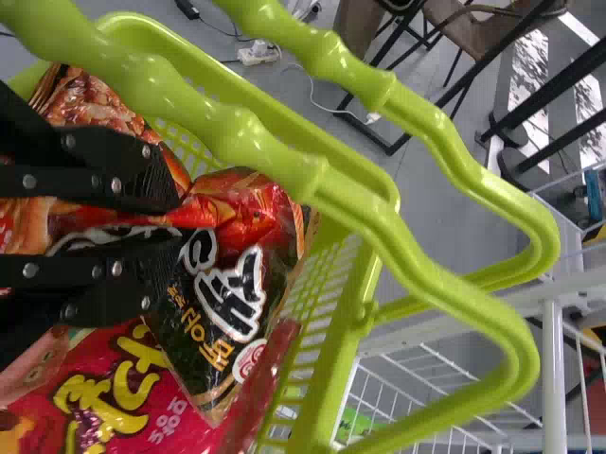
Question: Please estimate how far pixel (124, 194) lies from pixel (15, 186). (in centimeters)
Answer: 3.8 cm

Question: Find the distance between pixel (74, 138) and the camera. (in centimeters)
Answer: 11.3 cm

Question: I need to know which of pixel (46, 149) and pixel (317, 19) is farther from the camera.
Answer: pixel (317, 19)

